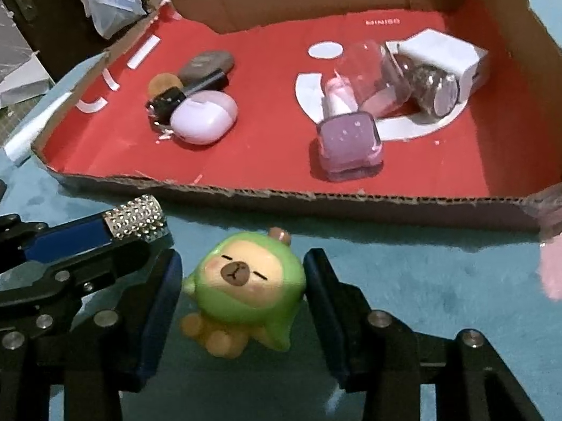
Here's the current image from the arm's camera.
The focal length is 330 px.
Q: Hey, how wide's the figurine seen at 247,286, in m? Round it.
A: Close to 0.04 m.
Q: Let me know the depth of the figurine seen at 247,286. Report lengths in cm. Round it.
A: About 10 cm.
